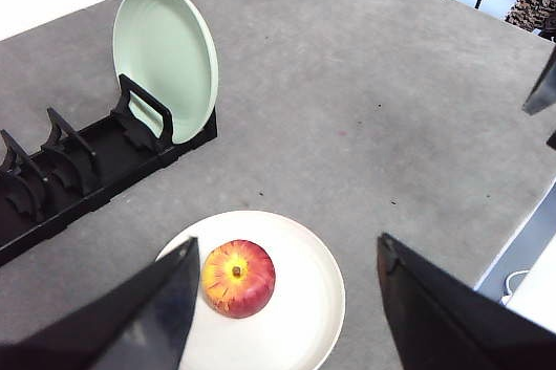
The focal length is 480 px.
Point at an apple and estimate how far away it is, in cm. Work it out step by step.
Pixel: (237, 271)
Edge pixels: (226, 242), (251, 315)
Apparent size = √((251 − 226)² + (315 − 242)²) = 77 px
Actual size ≈ 8.1 cm
Depth = focal length × actual size ÷ apparent size = 480 × 8.1 ÷ 77 = 50.5 cm
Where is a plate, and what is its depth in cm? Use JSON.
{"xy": [163, 43], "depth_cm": 61.6}
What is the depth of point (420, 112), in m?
0.71
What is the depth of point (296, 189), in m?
0.60
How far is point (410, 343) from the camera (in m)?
0.11
